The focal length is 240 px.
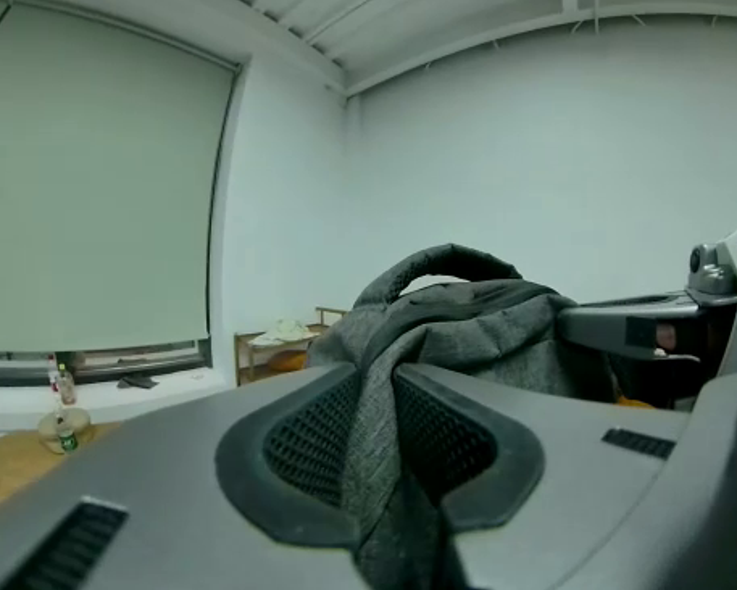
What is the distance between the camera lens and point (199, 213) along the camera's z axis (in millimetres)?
1544

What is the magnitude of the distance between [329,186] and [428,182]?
3.108 ft

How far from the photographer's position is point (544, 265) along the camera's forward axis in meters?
1.380

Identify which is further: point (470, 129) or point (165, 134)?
point (470, 129)

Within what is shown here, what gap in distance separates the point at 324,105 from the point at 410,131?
932mm

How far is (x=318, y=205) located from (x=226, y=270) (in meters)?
0.998

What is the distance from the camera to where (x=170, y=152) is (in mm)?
1261

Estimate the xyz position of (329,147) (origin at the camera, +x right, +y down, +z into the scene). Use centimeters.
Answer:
(-39.5, -143.3, 209.8)

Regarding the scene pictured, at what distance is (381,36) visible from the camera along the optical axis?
1.454m

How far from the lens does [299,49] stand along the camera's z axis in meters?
1.479

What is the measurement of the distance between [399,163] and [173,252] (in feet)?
6.462

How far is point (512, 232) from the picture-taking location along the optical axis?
4.889 feet

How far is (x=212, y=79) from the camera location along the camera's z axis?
129.5cm

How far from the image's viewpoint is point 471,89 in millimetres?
1482

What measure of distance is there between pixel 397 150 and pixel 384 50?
1079mm

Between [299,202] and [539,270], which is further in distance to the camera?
[299,202]

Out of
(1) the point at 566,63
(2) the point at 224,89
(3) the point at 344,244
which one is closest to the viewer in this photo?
(1) the point at 566,63

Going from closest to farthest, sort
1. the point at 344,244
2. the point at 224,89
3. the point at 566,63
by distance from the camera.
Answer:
the point at 566,63, the point at 224,89, the point at 344,244

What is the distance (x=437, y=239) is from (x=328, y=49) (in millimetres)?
2156

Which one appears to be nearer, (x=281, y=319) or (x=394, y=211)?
(x=281, y=319)

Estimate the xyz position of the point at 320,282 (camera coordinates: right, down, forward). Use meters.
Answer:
(-0.444, -0.105, 2.231)

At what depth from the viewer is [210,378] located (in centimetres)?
169.6

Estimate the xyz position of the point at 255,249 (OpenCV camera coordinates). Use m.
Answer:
(-0.839, -0.319, 1.703)
